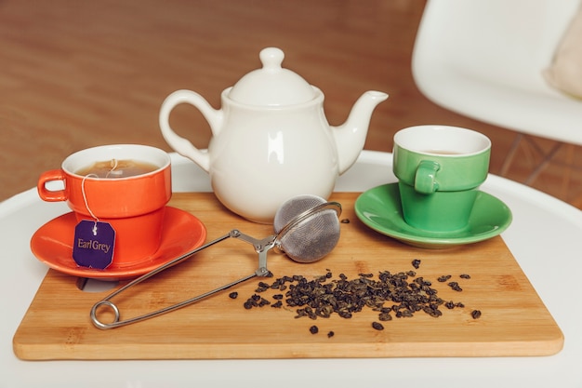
**depth of the orange saucer at (62, 238)
In millimeters, please. No need to be exact.**
997 millimetres

**Estimate the distance from the camera to the green saucer at (396, 228). In millimeters, please. No need to be exact.**
1038 millimetres

**Compute the depth of the white teapot in camera coordinates. In millimeters, please. No need to be exact.**
1016 millimetres

**I want to know how far the green ceramic cup at (440, 174) is from the camera. In millimeters, please. No need to be exact.**
1004 millimetres

